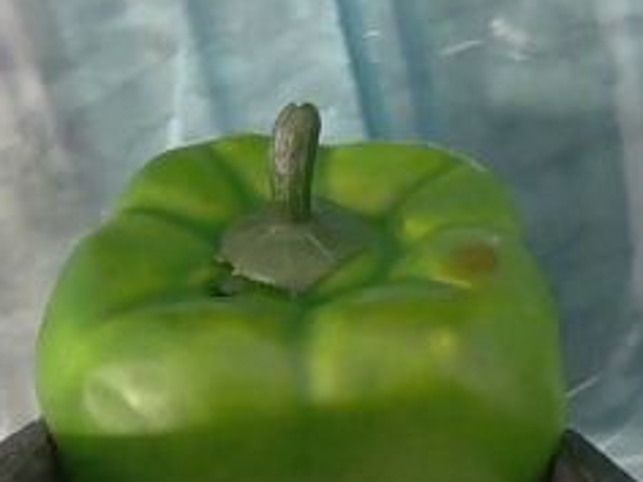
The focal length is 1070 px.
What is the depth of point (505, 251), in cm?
13.5
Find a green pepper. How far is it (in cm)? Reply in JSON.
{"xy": [298, 379], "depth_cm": 12.1}
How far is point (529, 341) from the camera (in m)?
0.13
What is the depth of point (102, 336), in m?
0.13
